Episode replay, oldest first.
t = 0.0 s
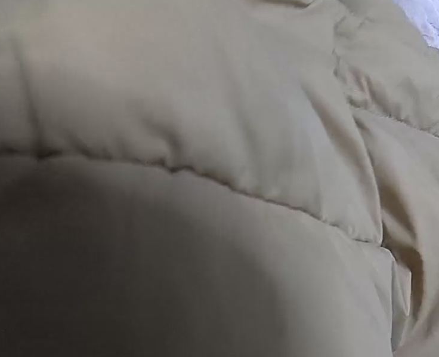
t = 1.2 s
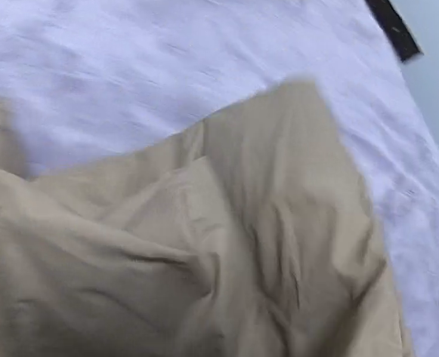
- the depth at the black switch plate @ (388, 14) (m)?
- Approx. 1.158 metres.
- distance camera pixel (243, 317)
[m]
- Approx. 0.124 metres.
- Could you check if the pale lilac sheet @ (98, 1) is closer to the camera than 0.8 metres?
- Yes.
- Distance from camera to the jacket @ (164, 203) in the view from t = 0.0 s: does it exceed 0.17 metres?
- No.
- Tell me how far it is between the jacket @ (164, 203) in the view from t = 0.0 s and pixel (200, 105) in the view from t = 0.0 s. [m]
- Approx. 0.027 metres.
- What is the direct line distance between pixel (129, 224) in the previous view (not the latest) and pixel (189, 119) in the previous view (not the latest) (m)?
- Approx. 0.028 metres.
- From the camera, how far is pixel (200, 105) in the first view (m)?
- Approx. 0.086 metres.
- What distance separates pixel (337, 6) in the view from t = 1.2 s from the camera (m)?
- Approx. 0.487 metres.
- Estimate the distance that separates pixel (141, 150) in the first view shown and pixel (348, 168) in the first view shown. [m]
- Approx. 0.068 metres.
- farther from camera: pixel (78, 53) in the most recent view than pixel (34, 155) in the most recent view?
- Yes.
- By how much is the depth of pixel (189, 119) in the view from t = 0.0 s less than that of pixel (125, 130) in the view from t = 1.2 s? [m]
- 0.230 metres.
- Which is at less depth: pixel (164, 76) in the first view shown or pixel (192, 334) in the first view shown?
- Pixel (192, 334) in the first view shown.
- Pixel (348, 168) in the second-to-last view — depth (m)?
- Approx. 0.114 metres.
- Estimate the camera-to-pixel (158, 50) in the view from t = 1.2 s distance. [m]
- Approx. 0.356 metres.
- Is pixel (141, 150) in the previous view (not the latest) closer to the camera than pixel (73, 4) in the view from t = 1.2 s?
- Yes.
